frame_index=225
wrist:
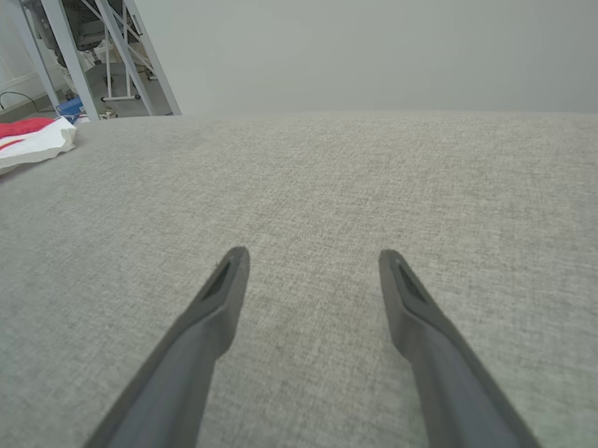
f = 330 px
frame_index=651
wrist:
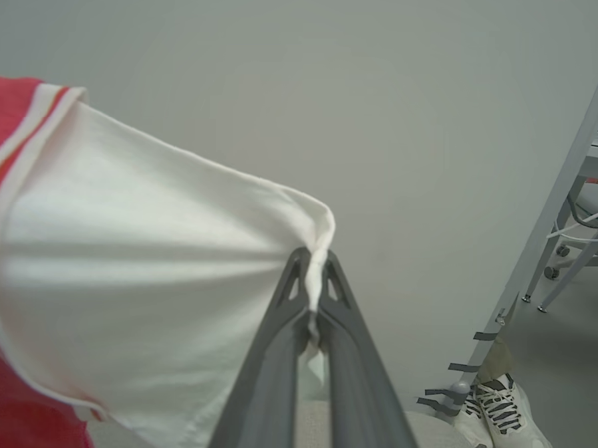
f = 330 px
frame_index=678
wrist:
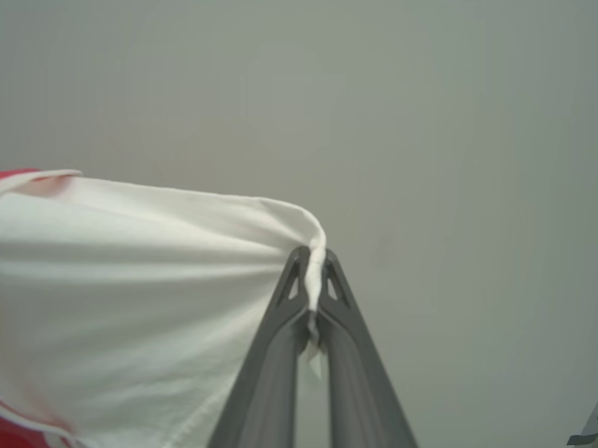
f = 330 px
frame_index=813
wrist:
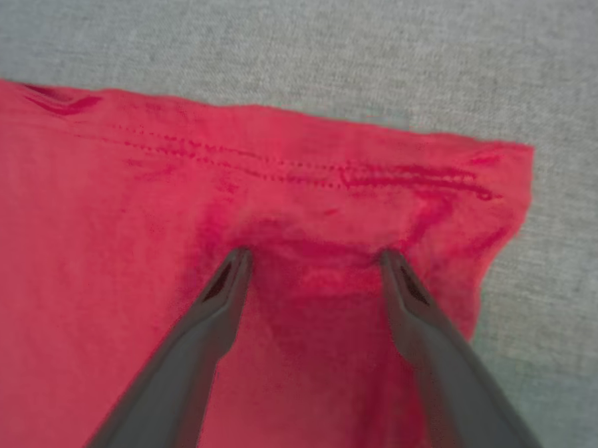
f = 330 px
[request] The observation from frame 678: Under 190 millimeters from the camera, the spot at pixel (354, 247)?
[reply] No
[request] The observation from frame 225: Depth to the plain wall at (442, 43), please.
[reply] Roughly 418 millimeters
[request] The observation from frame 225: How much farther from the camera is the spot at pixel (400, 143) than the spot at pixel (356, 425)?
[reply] Roughly 119 millimeters
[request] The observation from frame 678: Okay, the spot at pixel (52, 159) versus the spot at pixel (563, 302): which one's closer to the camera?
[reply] The spot at pixel (52, 159)
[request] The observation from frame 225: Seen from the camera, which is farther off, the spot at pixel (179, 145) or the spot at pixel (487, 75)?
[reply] The spot at pixel (487, 75)
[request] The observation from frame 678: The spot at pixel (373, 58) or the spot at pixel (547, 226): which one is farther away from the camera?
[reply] The spot at pixel (547, 226)
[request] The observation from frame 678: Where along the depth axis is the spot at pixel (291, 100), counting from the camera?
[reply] Roughly 292 millimeters
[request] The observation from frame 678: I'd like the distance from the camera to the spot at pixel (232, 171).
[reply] Roughly 310 millimeters
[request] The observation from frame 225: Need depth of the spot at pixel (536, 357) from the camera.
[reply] Roughly 85 millimeters
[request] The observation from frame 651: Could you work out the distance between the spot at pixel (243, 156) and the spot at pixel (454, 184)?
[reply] Roughly 337 millimeters
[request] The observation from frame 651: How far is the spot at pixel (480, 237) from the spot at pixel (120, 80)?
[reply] Roughly 624 millimeters
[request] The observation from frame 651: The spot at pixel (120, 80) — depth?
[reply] Roughly 485 millimeters
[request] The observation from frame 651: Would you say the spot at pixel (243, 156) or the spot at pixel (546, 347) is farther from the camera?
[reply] The spot at pixel (546, 347)
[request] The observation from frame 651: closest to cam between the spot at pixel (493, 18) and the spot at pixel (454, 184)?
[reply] The spot at pixel (493, 18)
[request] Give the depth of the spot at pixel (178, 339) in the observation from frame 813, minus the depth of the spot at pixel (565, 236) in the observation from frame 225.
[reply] -43 millimeters
